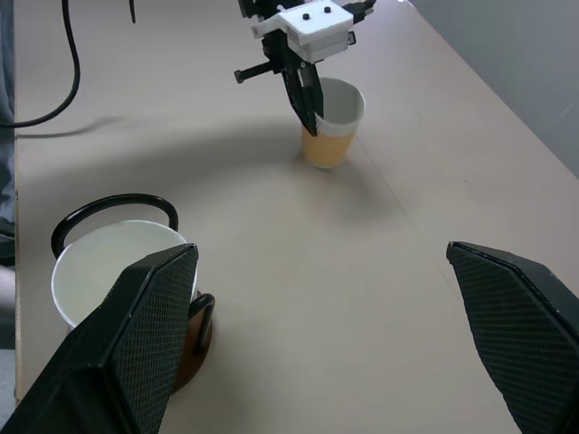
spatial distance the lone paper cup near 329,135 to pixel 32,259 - 0.304 meters
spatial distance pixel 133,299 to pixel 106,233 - 0.160 meters
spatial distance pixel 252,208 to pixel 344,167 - 0.145 meters
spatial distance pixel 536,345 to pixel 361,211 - 0.364 meters
